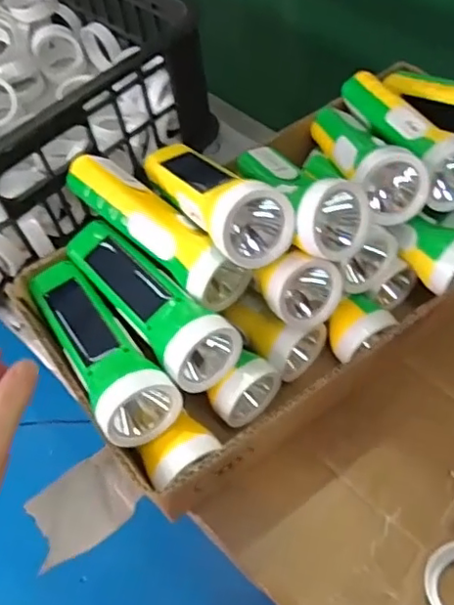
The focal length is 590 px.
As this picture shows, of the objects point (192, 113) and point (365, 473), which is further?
point (192, 113)

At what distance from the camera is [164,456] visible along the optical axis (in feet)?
1.276

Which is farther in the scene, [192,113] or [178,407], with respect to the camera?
[192,113]

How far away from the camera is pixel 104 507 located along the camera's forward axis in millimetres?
444

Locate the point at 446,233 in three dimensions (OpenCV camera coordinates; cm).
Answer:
(16.6, -5.2, 43.7)

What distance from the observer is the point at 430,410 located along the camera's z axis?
447mm

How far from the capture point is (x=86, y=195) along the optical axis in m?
0.471

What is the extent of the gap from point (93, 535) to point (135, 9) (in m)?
0.512

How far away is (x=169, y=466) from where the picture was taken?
0.386 m

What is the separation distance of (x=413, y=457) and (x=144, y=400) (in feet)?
0.680

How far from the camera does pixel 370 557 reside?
0.394 metres

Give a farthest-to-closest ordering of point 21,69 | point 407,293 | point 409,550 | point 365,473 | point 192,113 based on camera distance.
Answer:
point 21,69
point 192,113
point 407,293
point 365,473
point 409,550

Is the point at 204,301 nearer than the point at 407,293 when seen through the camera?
Yes

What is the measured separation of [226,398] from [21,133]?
25.8cm

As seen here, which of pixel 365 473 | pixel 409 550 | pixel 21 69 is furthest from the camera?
pixel 21 69

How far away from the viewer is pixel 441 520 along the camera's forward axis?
0.400m

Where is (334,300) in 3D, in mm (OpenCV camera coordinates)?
(78, -1, 425)

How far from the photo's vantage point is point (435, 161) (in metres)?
0.422

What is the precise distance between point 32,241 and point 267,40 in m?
0.806

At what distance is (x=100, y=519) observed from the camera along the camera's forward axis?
0.441 meters

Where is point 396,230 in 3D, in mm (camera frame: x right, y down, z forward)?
(130, -55, 448)

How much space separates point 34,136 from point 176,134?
17.8 cm

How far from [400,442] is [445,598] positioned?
113 millimetres
